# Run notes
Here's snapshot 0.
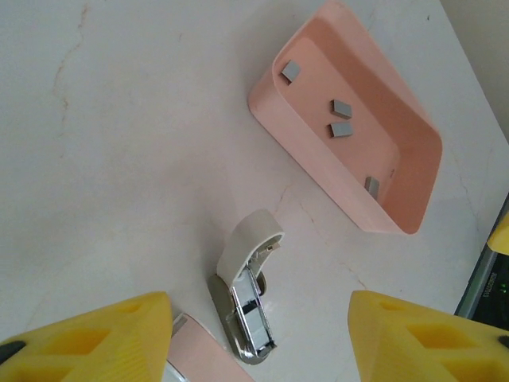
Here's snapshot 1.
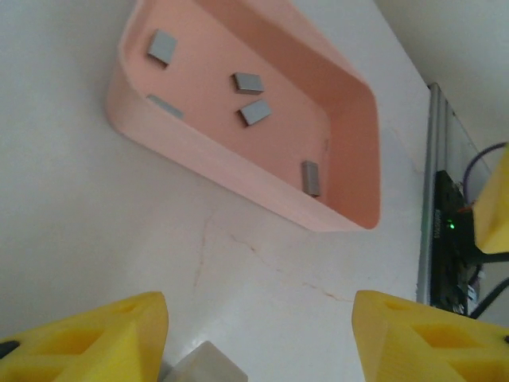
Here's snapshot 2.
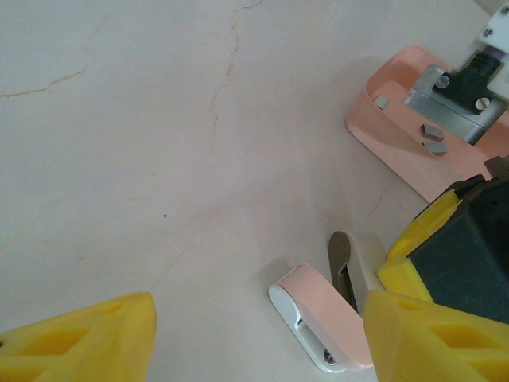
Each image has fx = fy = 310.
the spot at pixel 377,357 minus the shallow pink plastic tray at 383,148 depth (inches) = -7.5
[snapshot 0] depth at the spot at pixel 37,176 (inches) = 6.4
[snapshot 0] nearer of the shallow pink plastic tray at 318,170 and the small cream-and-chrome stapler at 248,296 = small cream-and-chrome stapler
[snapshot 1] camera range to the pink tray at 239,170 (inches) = 6.0
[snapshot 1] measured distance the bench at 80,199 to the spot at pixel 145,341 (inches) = 3.2
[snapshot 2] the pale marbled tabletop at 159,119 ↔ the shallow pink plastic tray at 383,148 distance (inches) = 7.5
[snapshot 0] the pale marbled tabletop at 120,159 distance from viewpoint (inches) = 7.3
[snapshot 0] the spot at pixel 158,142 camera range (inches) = 7.9
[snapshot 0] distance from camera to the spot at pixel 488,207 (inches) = 16.9
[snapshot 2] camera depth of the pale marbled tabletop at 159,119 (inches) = 9.5
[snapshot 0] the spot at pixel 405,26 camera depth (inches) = 15.9
